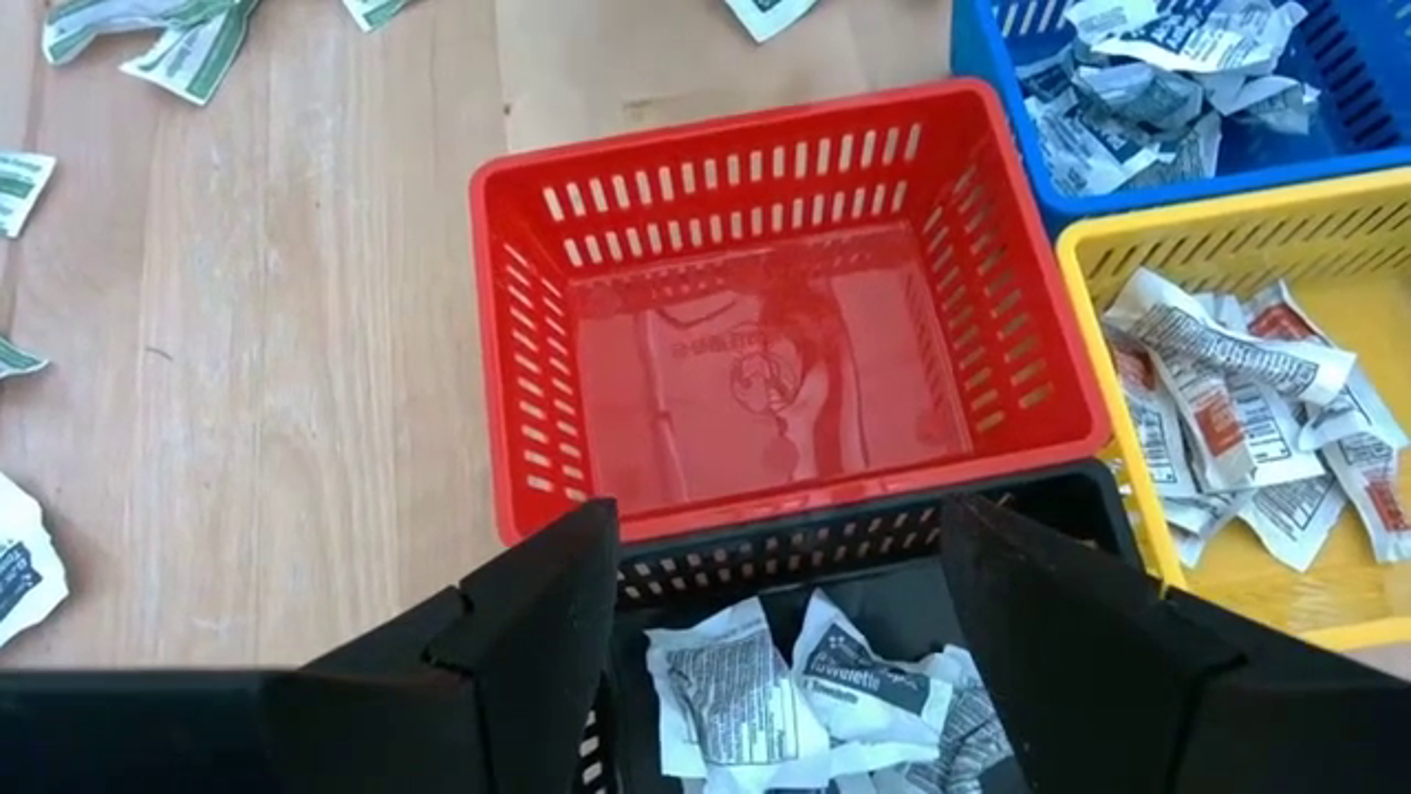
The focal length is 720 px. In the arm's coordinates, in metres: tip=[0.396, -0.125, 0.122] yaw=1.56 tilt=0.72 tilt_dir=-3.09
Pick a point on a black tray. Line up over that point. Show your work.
Black tray: at (770, 578)
Where the gripper would land: (763, 596)
Gap right in the picture ≈ 0.002 m
Gap up in the picture ≈ 0.005 m
Picture right, in the arm's axes = (cos(yaw), sin(yaw)) = (cos(1.56), sin(1.56)) = (0.011, 1.000)
Picture up, in the arm's axes = (-sin(yaw), cos(yaw)) = (-1.000, 0.011)
Move = gap right × picture right + gap up × picture up = 0.002 × (0.011, 1.000) + 0.005 × (-1.000, 0.011) = (-0.005, 0.002) m
Target = tip + move = (0.396, -0.125) + (-0.005, 0.002) = (0.391, -0.123) m
Distance to move = √((-0.005)² + 0.002²) = 0.005 m
Lined up before the move (within 0.02 m)? 0.005 < 0.02, so yes
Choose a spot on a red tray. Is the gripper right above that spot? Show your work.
Red tray: at (770, 378)
Where the gripper would land: (763, 596)
Gap right in the picture ≈ 0.004 m
Gap up in the picture ≈ 0.070 m
Picture right, in the arm's axes = (cos(yaw), sin(yaw)) = (cos(1.56), sin(1.56)) = (0.011, 1.000)
Picture up, in the arm's axes = (-sin(yaw), cos(yaw)) = (-1.000, 0.011)
Move = gap right × picture right + gap up × picture up = 0.004 × (0.011, 1.000) + 0.070 × (-1.000, 0.011) = (-0.070, 0.005) m
Target = tip + move = (0.396, -0.125) + (-0.070, 0.005) = (0.326, -0.120) m
Distance to move = √((-0.070)² + 0.005²) = 0.070 m
Lined up (within 0.02 m)? 0.070 ≥ 0.02, so no
